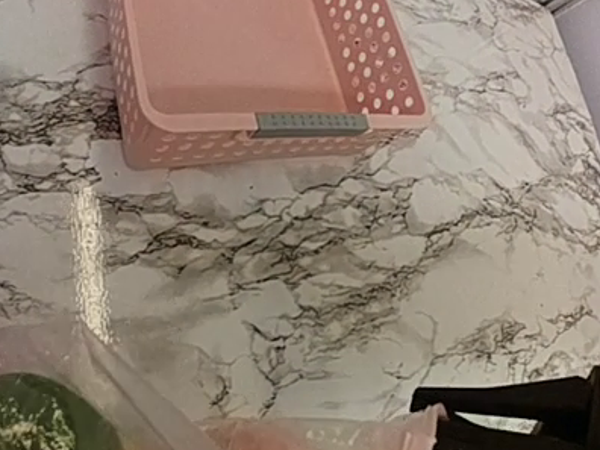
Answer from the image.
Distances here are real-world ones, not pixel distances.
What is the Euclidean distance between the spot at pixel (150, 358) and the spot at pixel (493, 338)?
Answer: 303 mm.
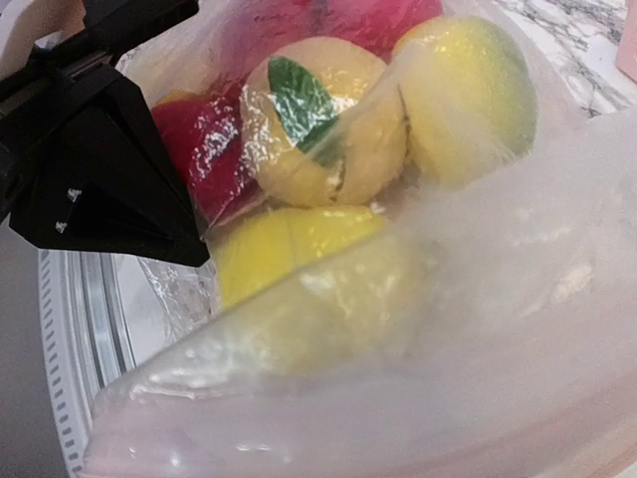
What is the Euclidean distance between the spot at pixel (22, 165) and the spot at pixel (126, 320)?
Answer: 165 mm.
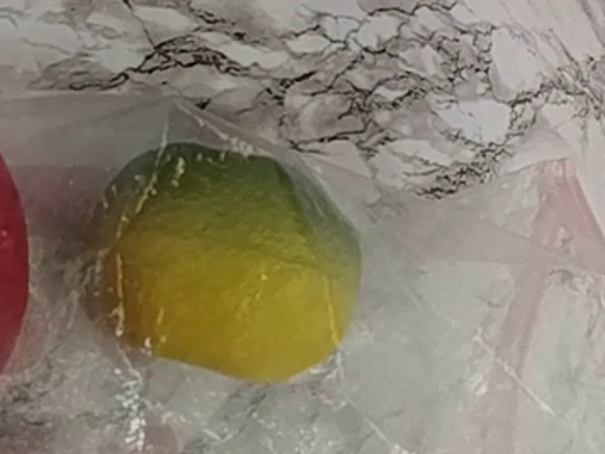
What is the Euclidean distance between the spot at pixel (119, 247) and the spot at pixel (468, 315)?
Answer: 195 mm.
